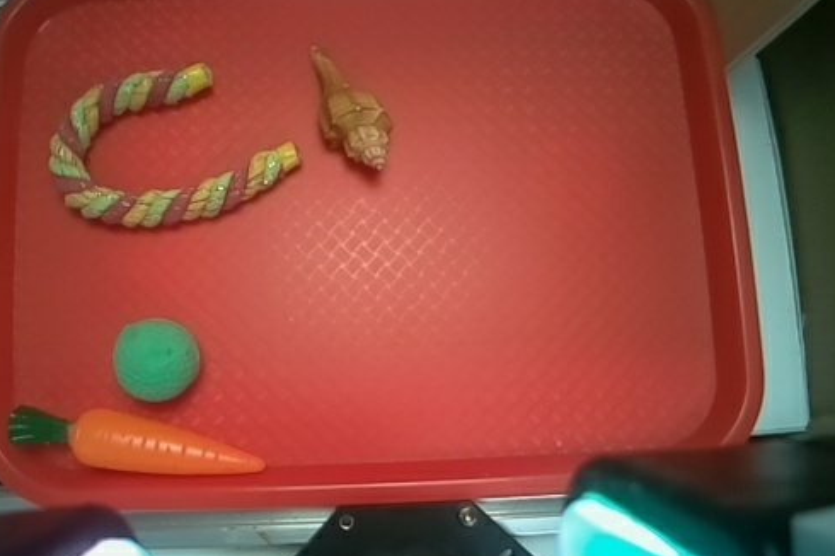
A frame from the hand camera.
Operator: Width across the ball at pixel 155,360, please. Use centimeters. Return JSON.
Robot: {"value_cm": 3.8}
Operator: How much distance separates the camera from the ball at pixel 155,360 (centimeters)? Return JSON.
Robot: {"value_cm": 24.6}
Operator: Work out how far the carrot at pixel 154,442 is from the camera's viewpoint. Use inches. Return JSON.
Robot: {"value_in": 10.2}
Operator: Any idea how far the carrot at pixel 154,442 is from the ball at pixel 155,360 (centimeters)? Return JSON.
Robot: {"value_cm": 4.1}
